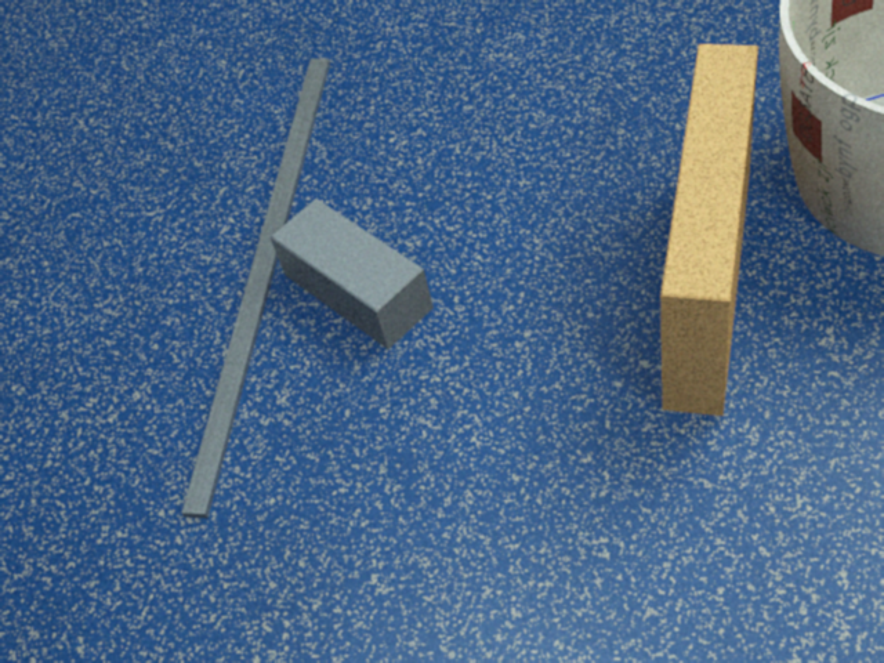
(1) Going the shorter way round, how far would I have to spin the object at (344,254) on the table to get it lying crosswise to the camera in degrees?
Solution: 44 degrees
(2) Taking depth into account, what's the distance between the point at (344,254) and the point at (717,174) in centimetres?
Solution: 17.7 cm
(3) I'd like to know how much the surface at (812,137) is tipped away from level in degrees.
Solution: 84 degrees
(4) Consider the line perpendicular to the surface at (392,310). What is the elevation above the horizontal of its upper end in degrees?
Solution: 0 degrees
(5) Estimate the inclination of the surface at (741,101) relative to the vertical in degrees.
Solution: 90 degrees
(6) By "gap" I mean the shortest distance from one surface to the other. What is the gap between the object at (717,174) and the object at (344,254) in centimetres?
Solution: 11.3 cm
